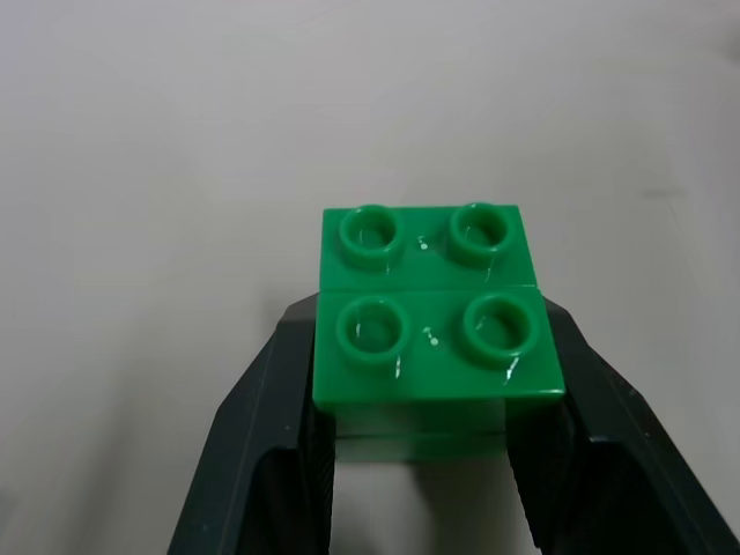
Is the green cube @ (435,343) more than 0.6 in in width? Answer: yes
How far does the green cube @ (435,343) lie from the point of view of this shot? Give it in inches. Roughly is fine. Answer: 3 in
